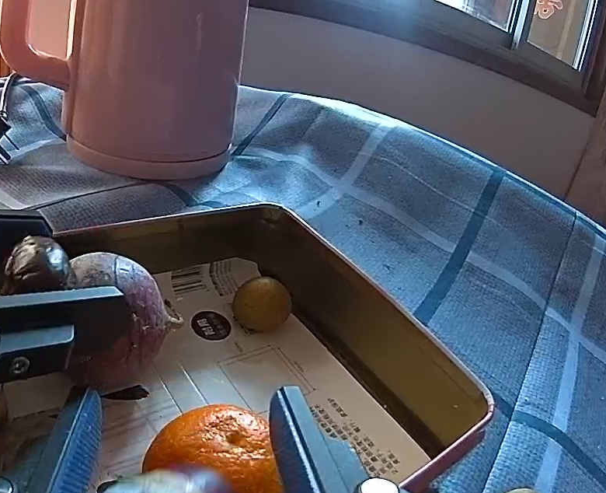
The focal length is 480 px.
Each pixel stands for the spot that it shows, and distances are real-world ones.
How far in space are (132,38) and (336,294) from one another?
0.220m

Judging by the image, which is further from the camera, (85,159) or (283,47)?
(283,47)

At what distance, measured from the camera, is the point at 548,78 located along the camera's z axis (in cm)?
164.9

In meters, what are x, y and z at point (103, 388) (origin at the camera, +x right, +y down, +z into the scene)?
(-0.072, 0.053, 0.160)

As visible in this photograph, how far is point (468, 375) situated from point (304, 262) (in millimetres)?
99

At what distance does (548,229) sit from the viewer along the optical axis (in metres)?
0.344

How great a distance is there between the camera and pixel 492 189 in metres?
0.366

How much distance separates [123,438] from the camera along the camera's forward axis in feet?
0.505

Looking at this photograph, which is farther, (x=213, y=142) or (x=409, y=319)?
(x=213, y=142)

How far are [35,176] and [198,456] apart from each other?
9.88 inches

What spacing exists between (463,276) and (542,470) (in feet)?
0.481

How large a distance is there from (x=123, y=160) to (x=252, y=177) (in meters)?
0.100

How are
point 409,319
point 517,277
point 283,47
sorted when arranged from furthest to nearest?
point 283,47 → point 517,277 → point 409,319

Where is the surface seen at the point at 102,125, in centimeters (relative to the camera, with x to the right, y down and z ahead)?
(-14.0, -8.9, 31.4)

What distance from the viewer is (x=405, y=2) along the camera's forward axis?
1253 millimetres

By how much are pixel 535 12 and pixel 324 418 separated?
1.904 meters

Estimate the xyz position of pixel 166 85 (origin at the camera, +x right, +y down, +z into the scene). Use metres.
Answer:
(-0.091, -0.114, 0.311)

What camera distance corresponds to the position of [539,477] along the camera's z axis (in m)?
0.190

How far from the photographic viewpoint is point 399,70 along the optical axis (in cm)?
131.3

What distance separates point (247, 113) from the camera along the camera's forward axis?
44.2cm

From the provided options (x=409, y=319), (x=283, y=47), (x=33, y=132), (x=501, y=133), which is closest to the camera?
(x=409, y=319)

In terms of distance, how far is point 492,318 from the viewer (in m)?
0.289

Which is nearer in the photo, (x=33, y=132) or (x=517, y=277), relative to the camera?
(x=517, y=277)
